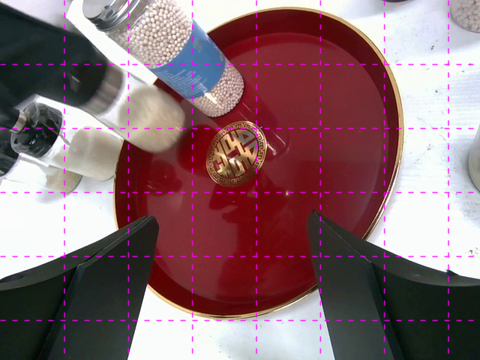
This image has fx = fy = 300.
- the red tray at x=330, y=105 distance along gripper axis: 13.7 cm
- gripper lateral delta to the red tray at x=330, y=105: Right 8.4 cm
